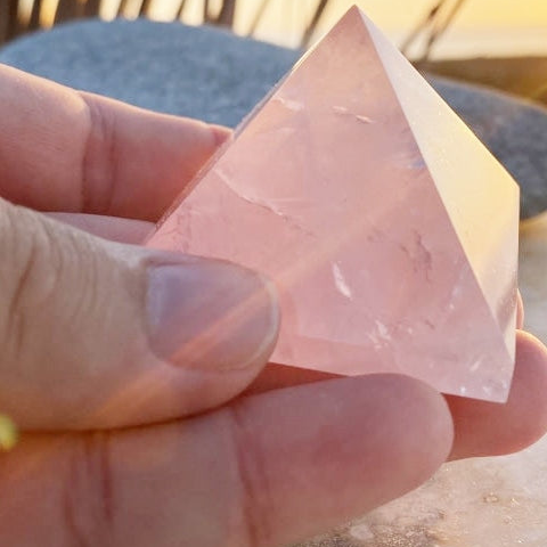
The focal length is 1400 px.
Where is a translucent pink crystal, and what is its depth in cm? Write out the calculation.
Pixel: (367, 219)
Edge pixels: (268, 96), (504, 397)
Span in the image = sqrt((504 - 268)^2 + (397 - 96)^2) = 382 px
True span ≈ 4.0 cm
Depth = focal length * true span / span in the image = 1400 * 4.0 / 382 = 14.7 cm
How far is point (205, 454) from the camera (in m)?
0.13
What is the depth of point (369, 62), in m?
0.15
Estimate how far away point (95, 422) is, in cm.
13.5
